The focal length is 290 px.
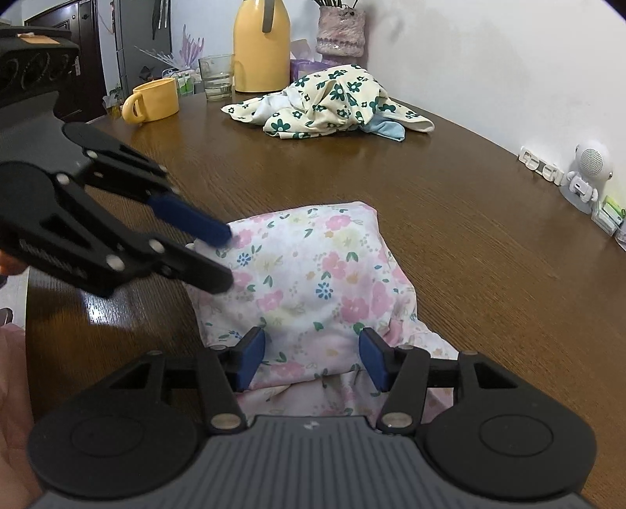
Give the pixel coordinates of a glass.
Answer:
(215, 78)

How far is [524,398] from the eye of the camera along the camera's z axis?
0.054m

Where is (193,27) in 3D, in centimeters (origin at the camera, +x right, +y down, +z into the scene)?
(-89.2, -176.9, 149.3)

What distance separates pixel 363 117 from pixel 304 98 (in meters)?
0.099

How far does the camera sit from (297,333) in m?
0.146

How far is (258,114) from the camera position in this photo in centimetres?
41.6

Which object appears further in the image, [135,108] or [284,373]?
[135,108]

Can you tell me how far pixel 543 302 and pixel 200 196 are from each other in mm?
360

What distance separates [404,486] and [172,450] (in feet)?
0.142

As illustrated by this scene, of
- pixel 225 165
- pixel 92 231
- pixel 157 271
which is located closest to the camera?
pixel 92 231

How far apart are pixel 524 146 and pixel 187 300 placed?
2.167 feet

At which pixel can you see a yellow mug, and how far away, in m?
(153,100), 0.457 m

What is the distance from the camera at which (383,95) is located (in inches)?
16.41

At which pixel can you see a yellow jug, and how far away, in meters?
[259, 45], 0.522 meters

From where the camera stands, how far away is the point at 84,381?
141mm

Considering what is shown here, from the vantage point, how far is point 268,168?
334 millimetres

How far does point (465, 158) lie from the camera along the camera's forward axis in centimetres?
41.2

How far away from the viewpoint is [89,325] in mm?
172

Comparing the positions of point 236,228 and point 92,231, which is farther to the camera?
point 236,228

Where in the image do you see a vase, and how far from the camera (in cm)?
[340, 27], 56.9 cm

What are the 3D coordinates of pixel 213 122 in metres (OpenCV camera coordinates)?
(-0.181, -0.258, 0.462)
